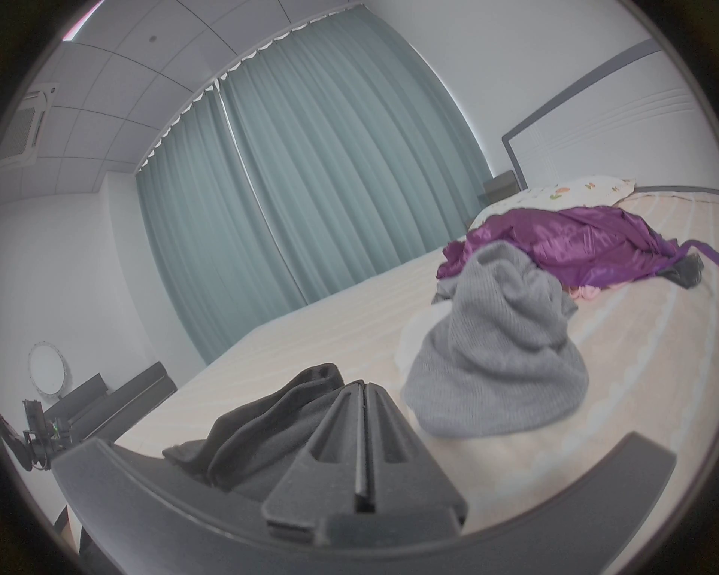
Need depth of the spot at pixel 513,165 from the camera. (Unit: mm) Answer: 856 mm, roughly.
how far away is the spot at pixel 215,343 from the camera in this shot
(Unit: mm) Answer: I'd estimate 1772 mm.
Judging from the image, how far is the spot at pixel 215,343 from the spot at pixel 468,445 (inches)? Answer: Approximately 94.2 in.
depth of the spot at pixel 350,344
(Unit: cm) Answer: The depth is 40.3 cm.
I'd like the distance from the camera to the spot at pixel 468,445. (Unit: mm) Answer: Somewhere near 117 mm.
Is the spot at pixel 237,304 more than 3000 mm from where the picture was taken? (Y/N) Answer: N
